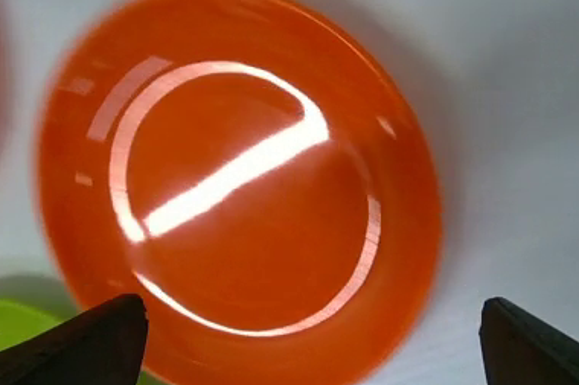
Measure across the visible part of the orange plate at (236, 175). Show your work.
Actual span: about 15.0 cm
Edges: (86, 37), (391, 349)
Span in pixels = sqrt((391 - 86)^2 + (349 - 37)^2) = 436 px
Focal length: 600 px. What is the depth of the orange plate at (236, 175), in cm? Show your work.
Depth = focal length * actual span / span in pixels = 600 * 15.0 / 436 = 20.6 cm
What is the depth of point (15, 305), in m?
0.25
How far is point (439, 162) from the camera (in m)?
0.20
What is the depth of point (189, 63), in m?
0.20
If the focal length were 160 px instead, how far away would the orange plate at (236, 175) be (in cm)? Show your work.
Depth = focal length * actual span / span in pixels = 160 * 15.0 / 436 = 5.5 cm
